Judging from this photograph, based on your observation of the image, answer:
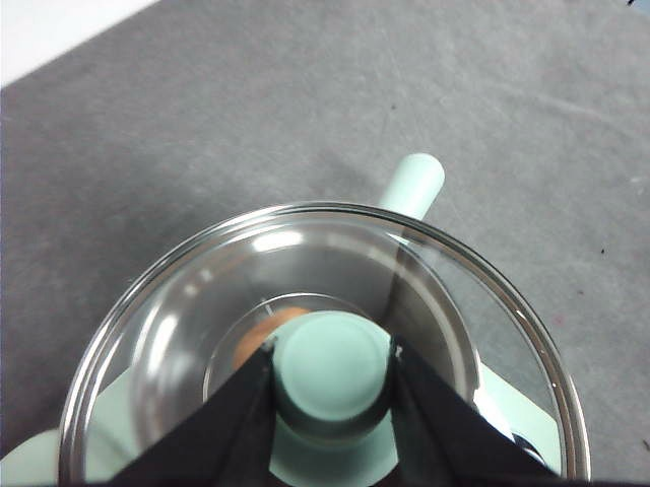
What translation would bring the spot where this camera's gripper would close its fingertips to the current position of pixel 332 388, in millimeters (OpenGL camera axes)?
(-1, -4, 16)

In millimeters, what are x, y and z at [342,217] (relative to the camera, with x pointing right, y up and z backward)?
(4, 11, -186)

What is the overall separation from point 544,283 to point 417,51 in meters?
0.290

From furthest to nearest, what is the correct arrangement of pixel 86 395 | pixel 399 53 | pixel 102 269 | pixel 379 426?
1. pixel 399 53
2. pixel 102 269
3. pixel 86 395
4. pixel 379 426

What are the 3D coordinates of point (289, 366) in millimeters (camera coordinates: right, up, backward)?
(-10, -29, -109)

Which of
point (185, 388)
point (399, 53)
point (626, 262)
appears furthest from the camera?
point (399, 53)

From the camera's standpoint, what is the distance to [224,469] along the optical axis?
0.078 metres

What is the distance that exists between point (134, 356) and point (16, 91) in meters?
0.402

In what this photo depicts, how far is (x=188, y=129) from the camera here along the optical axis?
0.436 m

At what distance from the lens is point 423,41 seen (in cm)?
52.7

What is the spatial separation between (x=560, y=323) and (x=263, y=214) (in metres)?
0.310

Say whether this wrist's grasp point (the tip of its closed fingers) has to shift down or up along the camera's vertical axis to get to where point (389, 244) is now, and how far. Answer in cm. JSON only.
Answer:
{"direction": "up", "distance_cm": 3.0}

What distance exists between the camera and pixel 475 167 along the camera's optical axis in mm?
452

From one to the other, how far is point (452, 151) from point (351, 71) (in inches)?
5.49

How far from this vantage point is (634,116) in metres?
0.504

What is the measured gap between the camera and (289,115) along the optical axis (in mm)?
458

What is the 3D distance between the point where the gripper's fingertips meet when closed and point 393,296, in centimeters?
6.8

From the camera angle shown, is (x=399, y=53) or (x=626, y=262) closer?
(x=626, y=262)

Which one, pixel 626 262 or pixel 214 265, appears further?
pixel 626 262

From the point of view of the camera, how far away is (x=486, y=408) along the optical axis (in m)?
0.231

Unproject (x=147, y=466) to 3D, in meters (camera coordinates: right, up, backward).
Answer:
(-0.028, -0.034, -0.071)

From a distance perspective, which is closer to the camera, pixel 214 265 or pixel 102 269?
pixel 214 265

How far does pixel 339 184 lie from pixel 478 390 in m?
0.282

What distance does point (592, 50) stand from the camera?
54.8cm

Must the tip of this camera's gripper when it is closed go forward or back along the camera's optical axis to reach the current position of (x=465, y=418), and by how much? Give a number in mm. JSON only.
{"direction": "back", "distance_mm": 42}

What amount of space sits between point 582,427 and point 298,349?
0.098 m

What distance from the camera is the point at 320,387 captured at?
0.107 metres
